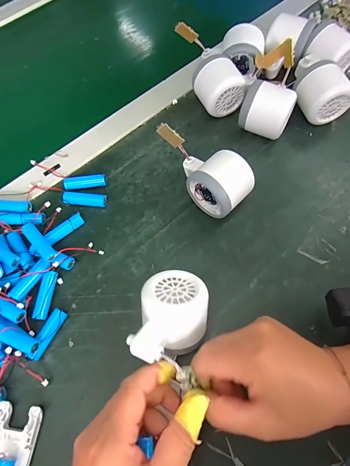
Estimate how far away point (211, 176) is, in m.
0.315
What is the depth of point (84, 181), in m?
0.364
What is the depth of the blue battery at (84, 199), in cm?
36.3
